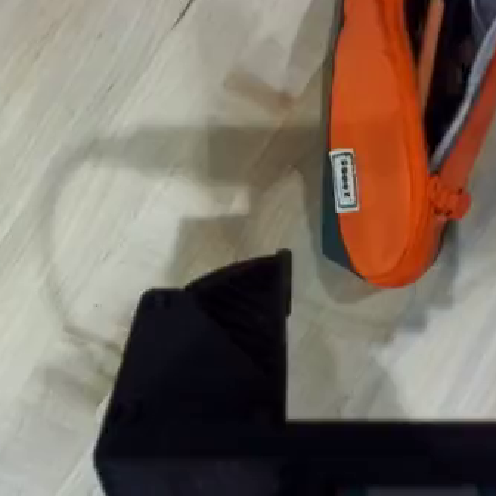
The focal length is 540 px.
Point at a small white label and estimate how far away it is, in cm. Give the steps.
Position in the image: (341, 157)
Edge pixels: (341, 149), (348, 211)
Span in the image = √((348 - 341)² + (211 - 149)²) = 62 px
Real span ≈ 3.8 cm
Distance from the camera = focal length · real span / span in the image = 540 · 3.8 / 62 = 33.1 cm
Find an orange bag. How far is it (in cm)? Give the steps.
Position in the image: (400, 195)
Edge pixels: (329, 100), (486, 130)
Span in the image = √((486 - 329)² + (130 - 100)²) = 160 px
Real span ≈ 9.4 cm
Distance from the camera = focal length · real span / span in the image = 540 · 9.4 / 160 = 31.7 cm
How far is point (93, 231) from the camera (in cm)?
34.3
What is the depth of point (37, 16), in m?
0.33
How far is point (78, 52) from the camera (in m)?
0.34
